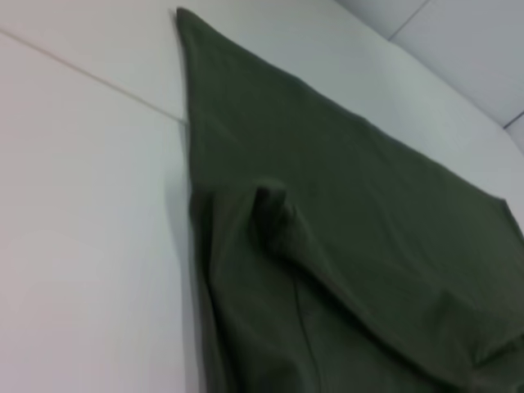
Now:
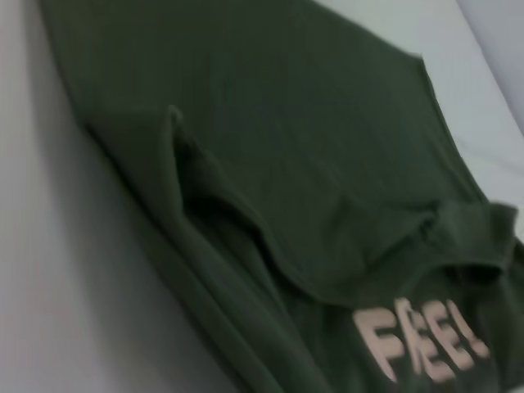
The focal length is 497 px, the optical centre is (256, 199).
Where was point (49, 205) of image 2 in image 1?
[193, 325]
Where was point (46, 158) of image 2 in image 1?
[191, 281]
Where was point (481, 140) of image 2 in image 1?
out of view
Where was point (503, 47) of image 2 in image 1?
out of view
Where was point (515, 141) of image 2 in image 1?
out of view
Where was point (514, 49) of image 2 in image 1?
out of view
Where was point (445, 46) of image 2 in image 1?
out of view
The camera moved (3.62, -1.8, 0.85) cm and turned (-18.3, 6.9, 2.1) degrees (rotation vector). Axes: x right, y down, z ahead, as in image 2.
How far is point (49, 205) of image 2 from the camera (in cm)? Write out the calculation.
Match in image 1: (193, 325)
Lens distortion: small
Corrected for the turn = (193, 325) rotated by (18.3, -6.9, -2.1) degrees = (135, 168)
Parallax in x = 135 - 49 = 86 px
Pixels from centre = 135 - 256 = -121 px
Depth = (focal length · move right - pixels from centre · move ahead) / parallax = (497 · 3.62 - (-121) · 0.85) / 86 = (1799.14 - (-102.85)) / 86 = 1901.99 / 86 = 22.1 cm
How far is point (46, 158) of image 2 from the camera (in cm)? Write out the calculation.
Match in image 1: (191, 281)
Lens distortion: small
Corrected for the turn = (191, 281) rotated by (18.3, -6.9, -2.1) degrees = (129, 124)
Parallax in x = 129 - 46 = 83 px
Pixels from centre = 129 - 256 = -127 px
Depth = (focal length · move right - pixels from centre · move ahead) / parallax = (497 · 3.62 - (-127) · 0.85) / 83 = (1799.14 - (-107.95)) / 83 = 1907.09 / 83 = 23.0 cm
